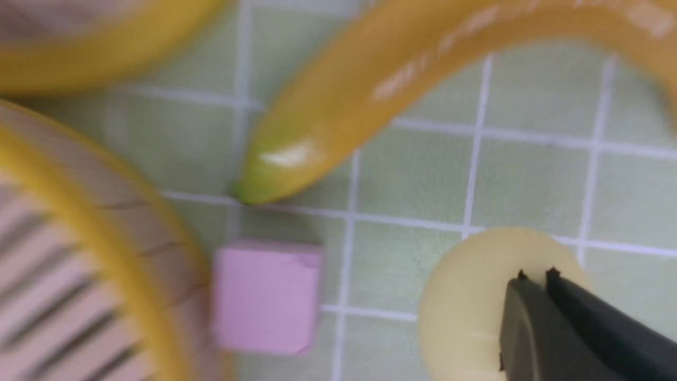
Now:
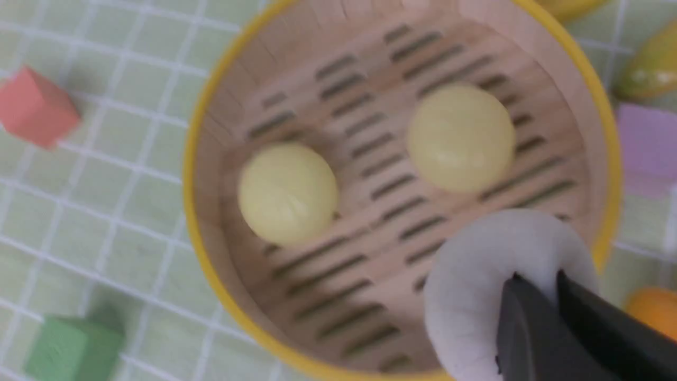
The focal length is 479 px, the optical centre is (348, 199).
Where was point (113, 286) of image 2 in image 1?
out of view
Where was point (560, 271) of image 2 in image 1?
on the gripper
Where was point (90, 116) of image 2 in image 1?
out of view
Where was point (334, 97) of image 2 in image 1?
out of view
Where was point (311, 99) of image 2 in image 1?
out of view
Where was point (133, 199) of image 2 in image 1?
out of view
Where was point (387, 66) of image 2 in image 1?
out of view
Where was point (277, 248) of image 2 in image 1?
out of view
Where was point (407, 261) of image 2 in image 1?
out of view
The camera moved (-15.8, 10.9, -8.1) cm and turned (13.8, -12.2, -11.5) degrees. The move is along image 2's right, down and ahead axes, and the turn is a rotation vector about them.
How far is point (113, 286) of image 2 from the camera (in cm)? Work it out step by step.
Same point in image 1: out of view, so can't triangulate
Estimated depth ≈ 36.6 cm
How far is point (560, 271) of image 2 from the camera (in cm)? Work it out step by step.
Same point in image 1: it moves with the camera, so can't triangulate
Estimated depth ≈ 10.7 cm
